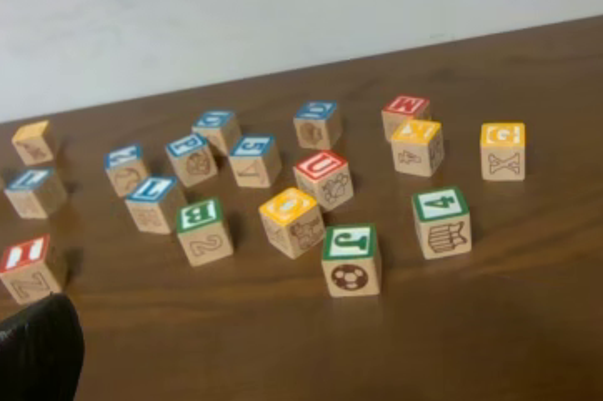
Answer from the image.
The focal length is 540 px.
### Tell me if the cube at column 440, row 205 is wider than 1.5 centimetres.
Yes

